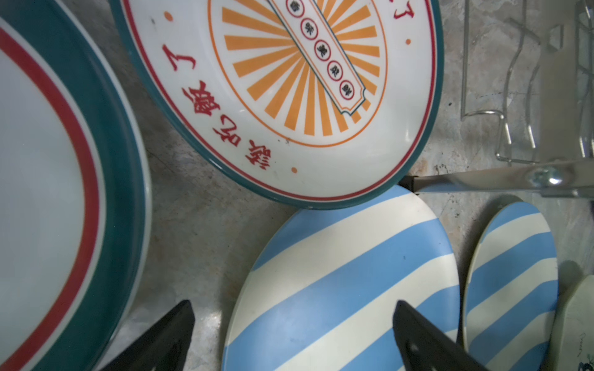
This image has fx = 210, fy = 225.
Q: Given the spot at pixel x=446, y=208 and the spot at pixel x=178, y=144, return the one closer to the camera.
(A) the spot at pixel x=446, y=208 (B) the spot at pixel x=178, y=144
A: B
Q: Let me know the depth of the spot at pixel x=240, y=339.
(A) 1.0 in (B) 2.2 in (C) 4.5 in (D) 9.4 in
A: C
Q: Need the camera-distance difference: the spot at pixel x=535, y=212 minus the spot at pixel x=428, y=343.
(A) 22.7 in (B) 7.1 in (C) 4.0 in (D) 12.7 in
A: B
Q: Does the spot at pixel x=429, y=302 lie farther from the camera than the spot at pixel x=484, y=147?
(A) Yes (B) No
A: B
